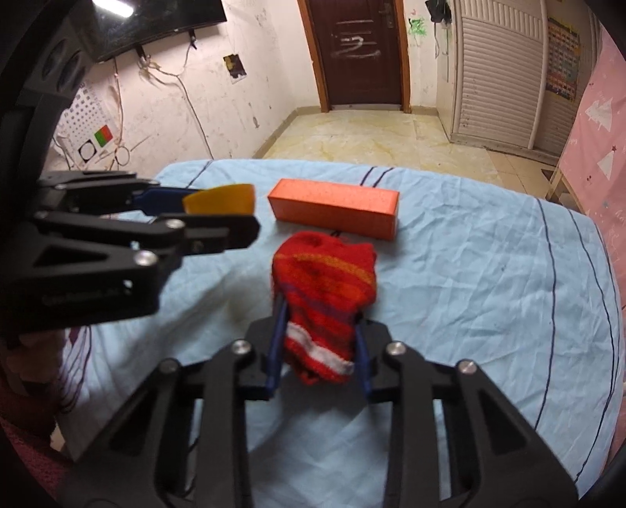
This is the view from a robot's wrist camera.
<question>From the camera's viewpoint, is pixel (223,368) closer in than pixel (353,418)?</question>
<answer>Yep.</answer>
<question>From the camera's viewpoint, is pixel (451,331) closer in than pixel (342,97)?</question>
<answer>Yep.</answer>
<question>From the camera's viewpoint, is pixel (237,106) closer in than pixel (296,122)?</question>
<answer>Yep.</answer>
<question>need distance pixel (223,368) to pixel (296,122)
Report lengths in inches.</question>
<answer>About 96.1 in.</answer>
<question>From where this photo was taken, how far away is pixel (292,276)? Report lengths in inches.</question>
<answer>About 4.6 in.</answer>
